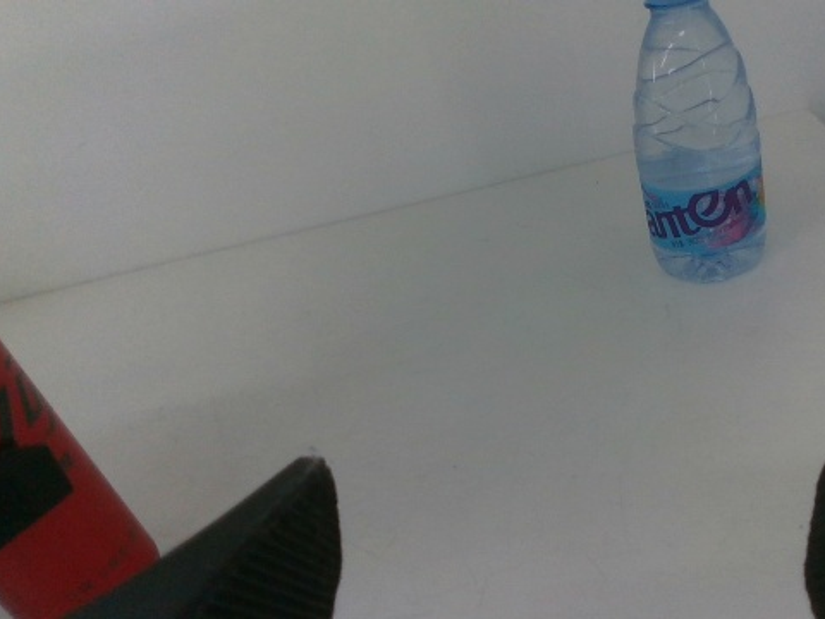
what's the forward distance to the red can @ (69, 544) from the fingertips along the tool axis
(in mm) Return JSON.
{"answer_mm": 128}
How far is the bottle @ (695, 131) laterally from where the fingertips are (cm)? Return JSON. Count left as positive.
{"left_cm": -7.5}
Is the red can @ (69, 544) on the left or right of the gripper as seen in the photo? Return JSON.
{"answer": "left"}
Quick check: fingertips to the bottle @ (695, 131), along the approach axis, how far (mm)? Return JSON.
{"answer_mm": 300}
